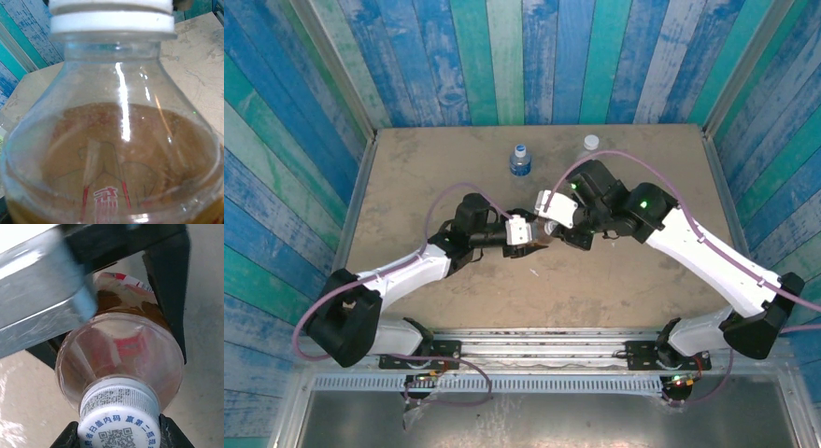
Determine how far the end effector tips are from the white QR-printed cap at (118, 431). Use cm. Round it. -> 1 cm
